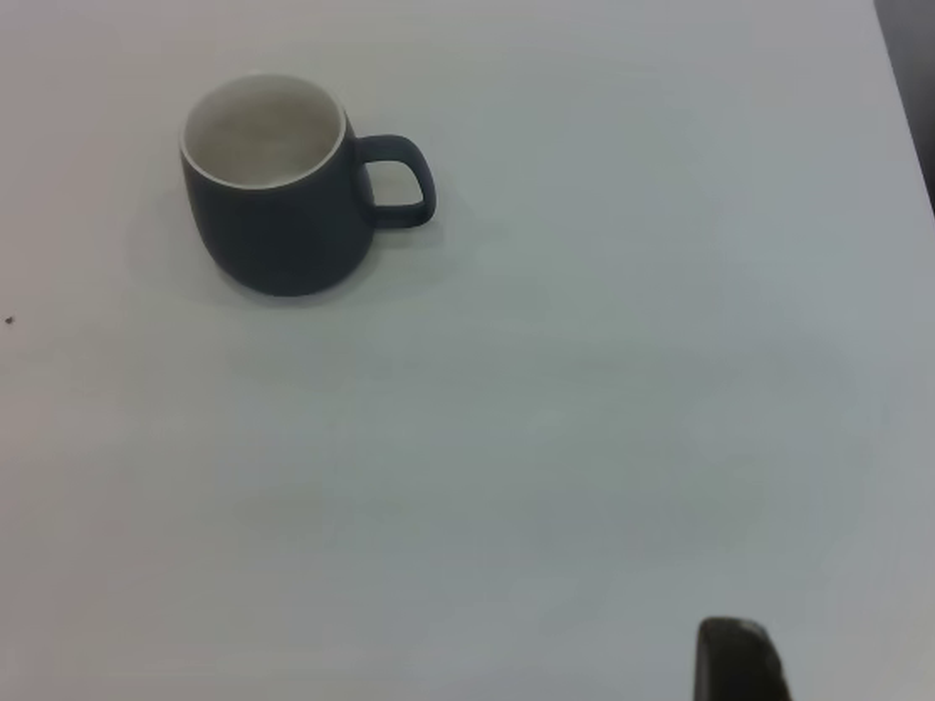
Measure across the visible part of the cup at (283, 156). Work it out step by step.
True span ~ 11.2 cm
Edge pixels: (232, 81), (357, 263)
Span in the image = sqrt((357 - 232)**2 + (263 - 81)**2) = 221 px
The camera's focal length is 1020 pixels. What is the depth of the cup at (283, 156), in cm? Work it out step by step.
Depth = focal length * true span / span in the image = 1020 * 11.2 / 221 = 51.7 cm
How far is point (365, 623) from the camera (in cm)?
47.4
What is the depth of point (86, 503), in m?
0.50
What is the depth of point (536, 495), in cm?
50.7
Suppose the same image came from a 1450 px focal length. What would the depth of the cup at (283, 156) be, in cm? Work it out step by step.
Depth = focal length * true span / span in the image = 1450 * 11.2 / 221 = 73.5 cm
